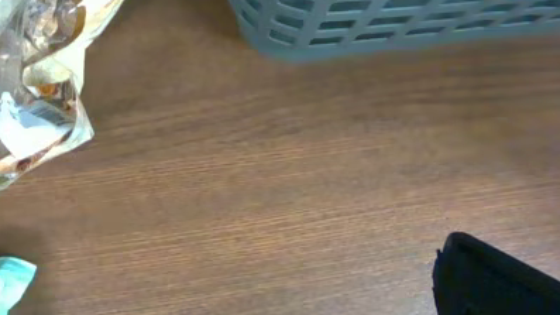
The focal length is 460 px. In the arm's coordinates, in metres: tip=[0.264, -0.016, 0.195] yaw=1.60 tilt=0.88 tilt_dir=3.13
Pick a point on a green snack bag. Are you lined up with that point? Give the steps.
Green snack bag: at (4, 274)
Where the gripper would land if lowered vertically: (195, 291)
Gap right in the picture ≈ -0.109 m
Gap up in the picture ≈ 0.007 m
Picture right, in the arm's axes = (cos(yaw), sin(yaw)) = (cos(1.60), sin(1.60)) = (-0.029, 1.000)
Picture up, in the arm's axes = (-sin(yaw), cos(yaw)) = (-1.000, -0.029)
Move = gap right · picture right + gap up · picture up = -0.109 · (-0.029, 1.000) + 0.007 · (-1.000, -0.029) = (-0.004, -0.109) m
Goal = tip + move = (0.264, -0.016) + (-0.004, -0.109) = (0.260, -0.125) m
Distance to move = √((-0.004)² + (-0.109)²) = 0.109 m
Lined up (within 0.02 m)? 0.109 ≥ 0.02, so no
